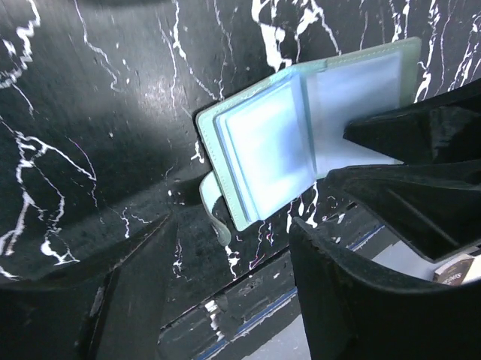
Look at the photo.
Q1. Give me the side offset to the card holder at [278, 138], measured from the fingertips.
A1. Right: 1.3 inches

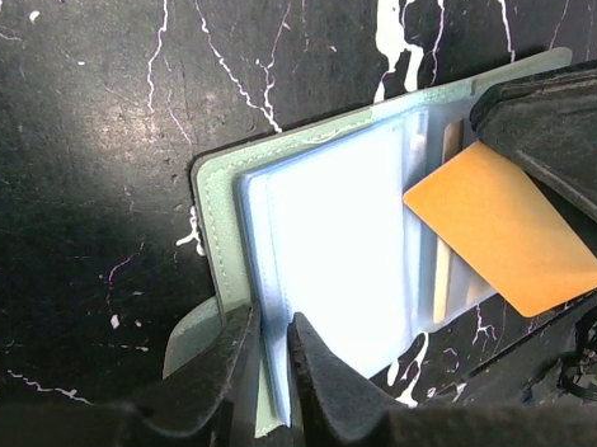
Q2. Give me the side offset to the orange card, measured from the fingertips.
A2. Right: 3.2 inches

